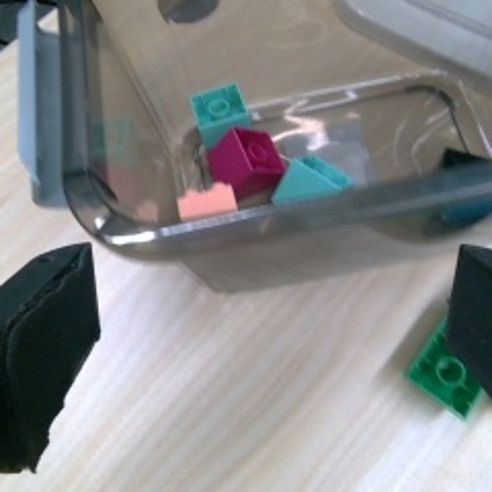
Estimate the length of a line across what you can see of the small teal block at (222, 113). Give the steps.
True span ≈ 3.1 cm
Edges: (198, 123), (244, 105)
Span in pixels = sqrt((244 - 198)^2 + (123 - 105)^2) = 49 px
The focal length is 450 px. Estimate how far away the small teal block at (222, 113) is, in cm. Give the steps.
Depth = focal length * true span / span in pixels = 450 * 3.1 / 49 = 28.5 cm
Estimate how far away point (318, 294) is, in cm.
25.5
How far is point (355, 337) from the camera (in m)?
0.245
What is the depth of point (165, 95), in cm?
31.5
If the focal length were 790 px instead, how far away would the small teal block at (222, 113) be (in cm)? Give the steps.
Depth = focal length * true span / span in pixels = 790 * 3.1 / 49 = 50.0 cm
